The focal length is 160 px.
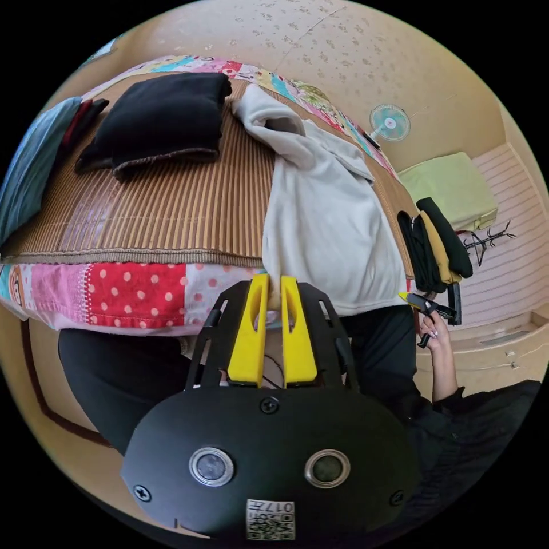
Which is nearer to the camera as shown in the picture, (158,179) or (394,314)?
(158,179)

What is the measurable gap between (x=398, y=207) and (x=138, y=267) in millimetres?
1067

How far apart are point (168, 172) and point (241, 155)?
12.1cm

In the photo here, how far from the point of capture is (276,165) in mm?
241

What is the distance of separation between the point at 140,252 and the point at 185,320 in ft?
0.281

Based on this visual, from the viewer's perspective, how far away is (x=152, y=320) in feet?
0.431

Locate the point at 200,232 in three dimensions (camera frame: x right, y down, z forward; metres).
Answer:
(-0.084, -0.053, 0.161)

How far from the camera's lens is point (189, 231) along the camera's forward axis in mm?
157

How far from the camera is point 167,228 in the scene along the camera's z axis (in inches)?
5.79

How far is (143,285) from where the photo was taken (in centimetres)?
12.6

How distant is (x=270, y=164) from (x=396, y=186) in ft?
3.783

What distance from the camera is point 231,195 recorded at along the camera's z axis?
0.627ft

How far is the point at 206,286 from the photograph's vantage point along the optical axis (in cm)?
15.6

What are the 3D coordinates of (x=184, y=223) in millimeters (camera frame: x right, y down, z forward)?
(-104, -65, 157)

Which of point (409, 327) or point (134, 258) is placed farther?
point (409, 327)

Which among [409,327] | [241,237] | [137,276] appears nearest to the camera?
[137,276]

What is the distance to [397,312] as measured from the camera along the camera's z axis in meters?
0.430
